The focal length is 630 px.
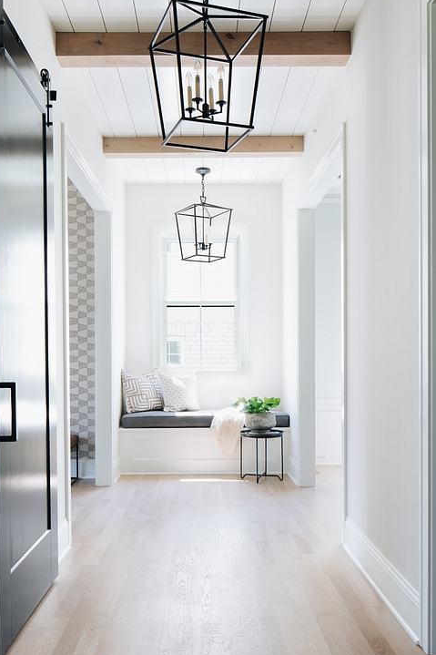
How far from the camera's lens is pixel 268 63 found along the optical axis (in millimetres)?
3565

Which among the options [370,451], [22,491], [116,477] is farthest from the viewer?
[116,477]

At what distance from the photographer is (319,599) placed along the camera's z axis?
2.98m

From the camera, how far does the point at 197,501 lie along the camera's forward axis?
4.96 meters

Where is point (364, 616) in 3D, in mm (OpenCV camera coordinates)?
(632, 1246, 2788)

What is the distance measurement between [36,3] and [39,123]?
0.62 m

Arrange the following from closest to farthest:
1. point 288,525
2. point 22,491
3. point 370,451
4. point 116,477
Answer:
1. point 22,491
2. point 370,451
3. point 288,525
4. point 116,477

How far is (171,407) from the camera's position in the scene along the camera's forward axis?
6.45 m

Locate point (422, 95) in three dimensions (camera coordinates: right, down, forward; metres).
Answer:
(0.77, -0.87, 2.37)

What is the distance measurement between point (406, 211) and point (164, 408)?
427cm

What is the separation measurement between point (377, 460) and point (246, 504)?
1.96 metres

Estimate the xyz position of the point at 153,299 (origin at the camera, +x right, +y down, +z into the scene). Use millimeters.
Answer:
(-710, -311, 6908)

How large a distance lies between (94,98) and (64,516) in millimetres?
2789

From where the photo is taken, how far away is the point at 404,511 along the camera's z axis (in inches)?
106

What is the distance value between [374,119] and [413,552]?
199 cm

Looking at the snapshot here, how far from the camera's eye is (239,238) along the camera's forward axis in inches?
274

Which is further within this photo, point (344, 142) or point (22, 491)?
point (344, 142)

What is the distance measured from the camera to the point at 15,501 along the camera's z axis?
8.31ft

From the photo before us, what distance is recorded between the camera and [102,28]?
3408 mm

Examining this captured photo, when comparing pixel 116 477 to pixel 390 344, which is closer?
pixel 390 344

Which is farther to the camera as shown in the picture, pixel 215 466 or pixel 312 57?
pixel 215 466

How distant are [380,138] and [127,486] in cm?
378

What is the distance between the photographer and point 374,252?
10.3 ft
